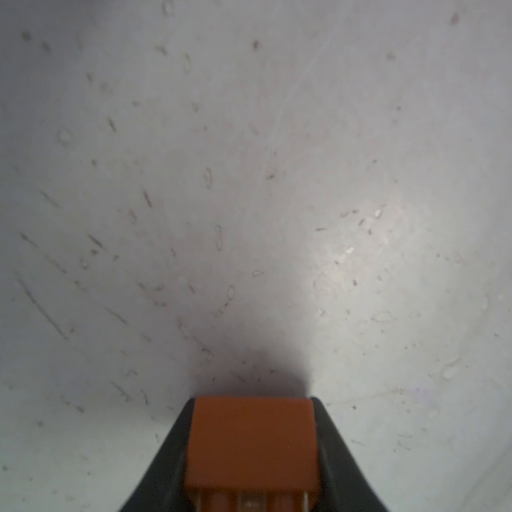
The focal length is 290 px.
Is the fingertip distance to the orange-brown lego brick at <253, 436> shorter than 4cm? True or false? true
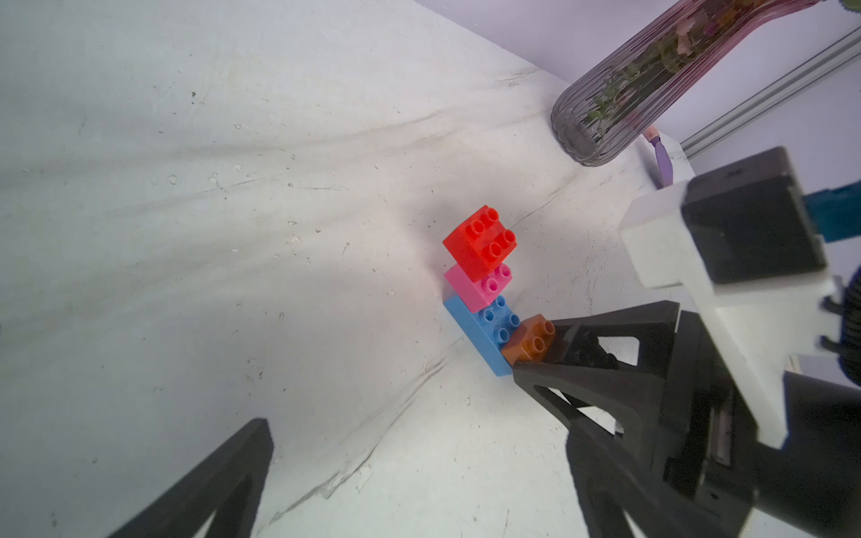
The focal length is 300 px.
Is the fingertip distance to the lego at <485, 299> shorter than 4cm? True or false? false
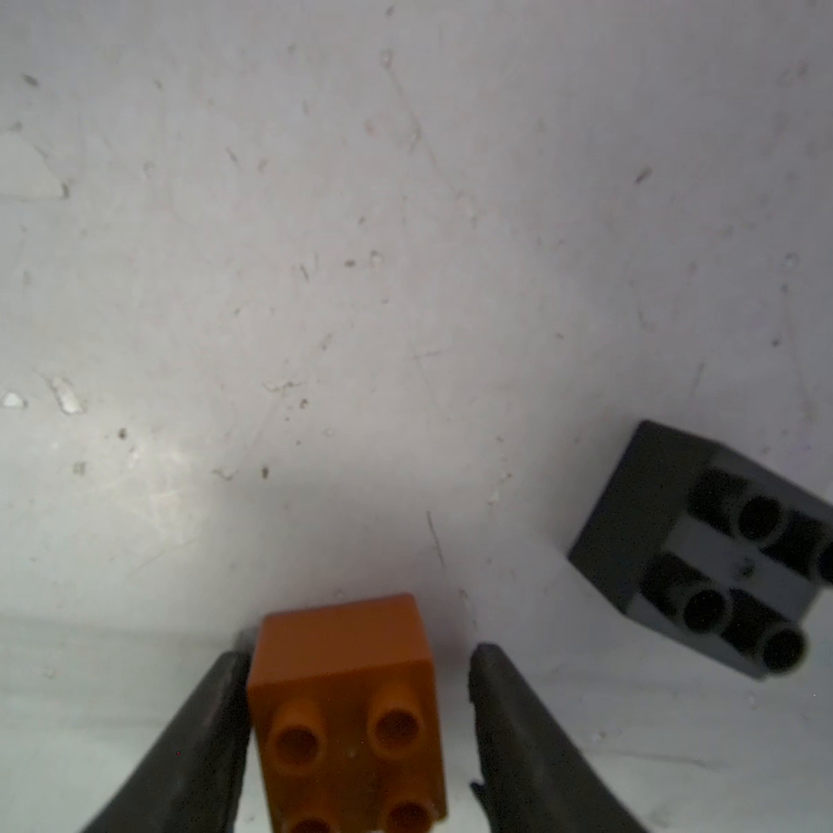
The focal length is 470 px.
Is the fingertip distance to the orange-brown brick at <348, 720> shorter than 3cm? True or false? true
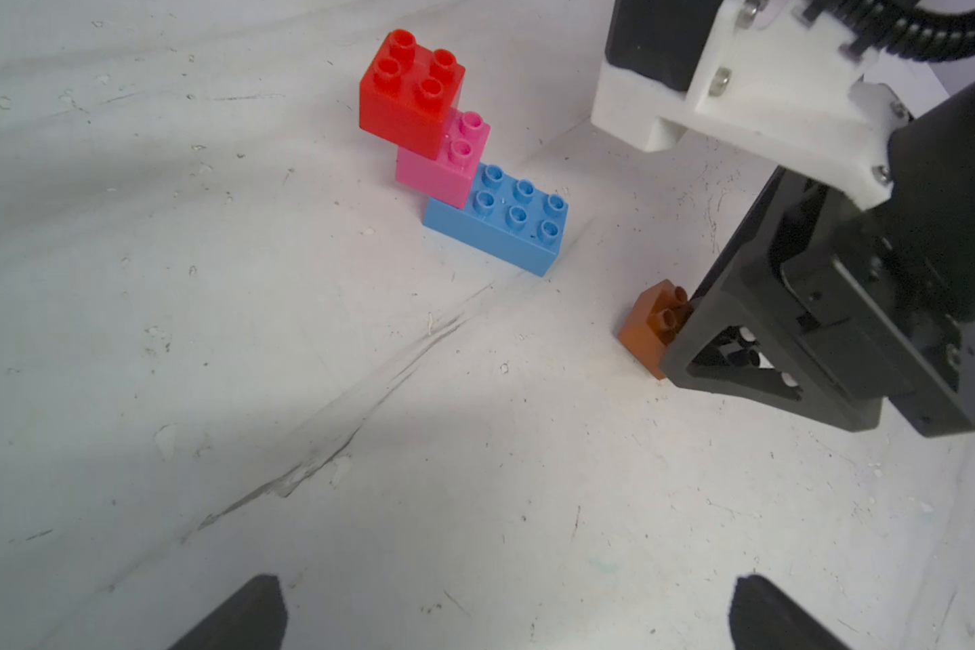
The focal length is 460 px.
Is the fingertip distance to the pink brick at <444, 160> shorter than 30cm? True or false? true
